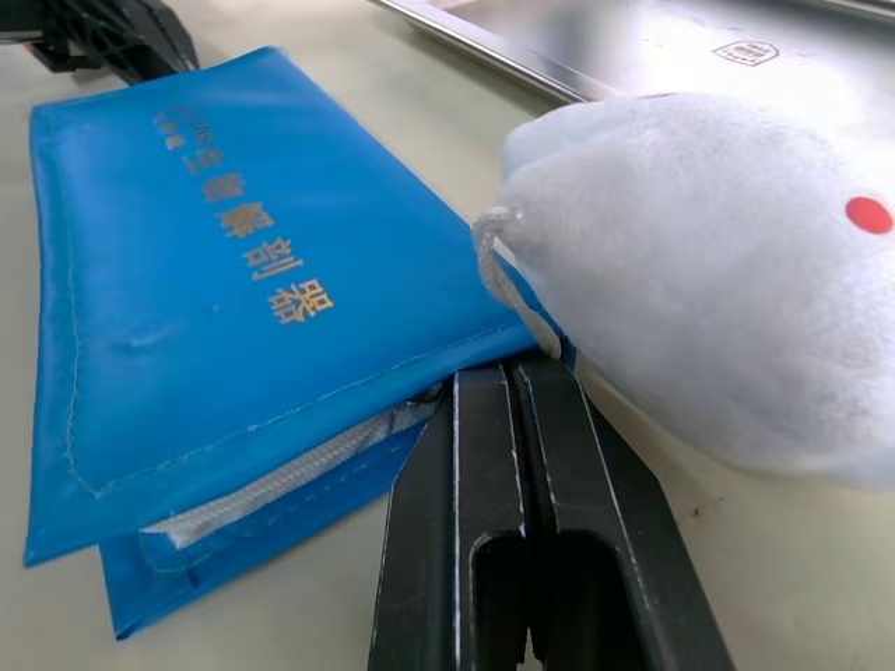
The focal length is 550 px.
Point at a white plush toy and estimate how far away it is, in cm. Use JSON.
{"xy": [699, 267], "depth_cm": 6.3}
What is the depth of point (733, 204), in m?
0.063
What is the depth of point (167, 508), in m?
0.074
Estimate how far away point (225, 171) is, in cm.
14.4
